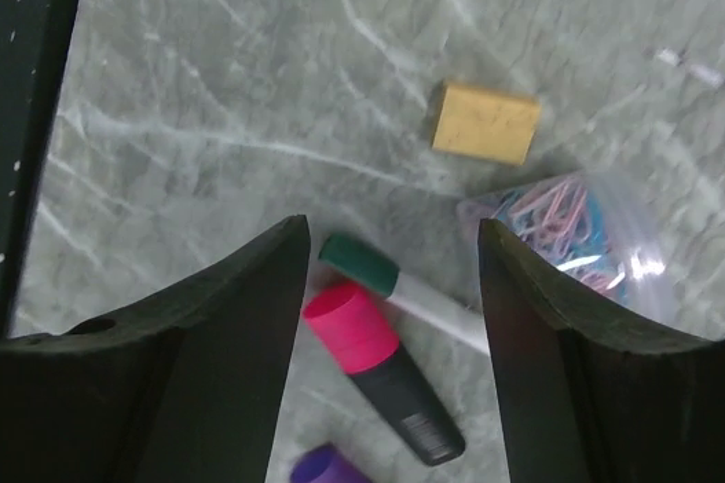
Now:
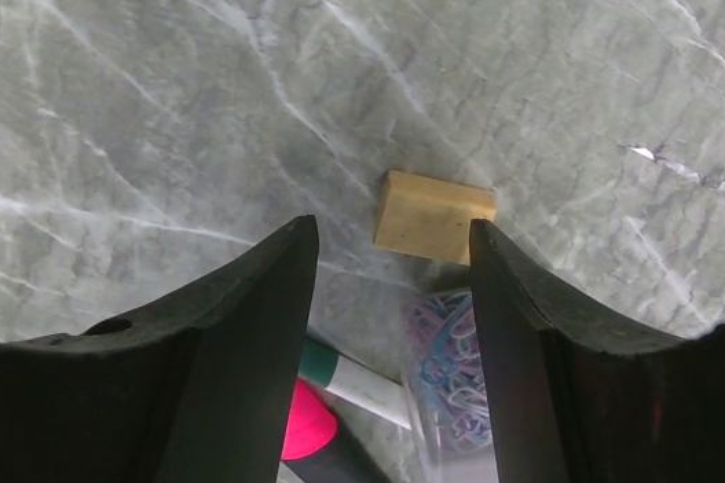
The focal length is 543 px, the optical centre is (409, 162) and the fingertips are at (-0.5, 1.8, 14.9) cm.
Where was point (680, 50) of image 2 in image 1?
out of view
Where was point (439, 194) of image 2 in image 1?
[489, 96]
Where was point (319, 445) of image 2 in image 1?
[381, 358]
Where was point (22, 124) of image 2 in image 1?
[131, 48]
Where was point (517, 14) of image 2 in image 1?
out of view
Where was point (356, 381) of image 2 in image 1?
[416, 293]
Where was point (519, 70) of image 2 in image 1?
out of view
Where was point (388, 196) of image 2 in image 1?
[445, 97]
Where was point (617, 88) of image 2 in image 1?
out of view
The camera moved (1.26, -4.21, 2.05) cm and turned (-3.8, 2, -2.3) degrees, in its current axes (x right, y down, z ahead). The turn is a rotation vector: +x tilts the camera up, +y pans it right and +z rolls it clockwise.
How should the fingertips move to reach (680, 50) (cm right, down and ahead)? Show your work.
In image 1: out of view, so can't triangulate
Depth by eye ≈ 15.1 cm
Right of the camera = (x − centre x) × depth / focal length = (680 − 409) × 15.1 / 543 = 7.5 cm
Down from the camera = (y − centre y) × depth / focal length = (50 − 162) × 15.1 / 543 = -3.1 cm
Offset = (right, down, depth) − fingertips = (7.5, -3.1, 15.1) − (-0.5, 1.8, 14.9) = (8.0, -4.9, 0.2) cm
Between the fingers? no
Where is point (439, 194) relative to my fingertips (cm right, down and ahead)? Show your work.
In image 1: (489, 96)
Lens distortion: small
Corrected for the turn = (489, 96) rotated by (3.8, -2, 2.3) degrees = (474, 62)
Disparity in y = 62 − 194 = -132 px
Pixels from centre = 62 − 162 = -100 px
Depth = (focal length × move down − pixels from centre × move ahead) / disparity = (543 × (-4.21) − (-100) × 2.05) / (-132) = (-2286.03 − (-205)) / (-132) = -2081.03 / (-132) = 15.8 cm
Right of the camera = (x − centre x) × depth / focal length = (439 − 409) × 15.8 / 543 = 0.9 cm
Down from the camera = (y − centre y) × depth / focal length = (194 − 162) × 15.8 / 543 = 0.9 cm
Offset = (right, down, depth) − fingertips = (0.9, 0.9, 15.8) − (-0.5, 1.8, 14.9) = (1.4, -0.9, 0.9) cm
Between the fingers? maybe
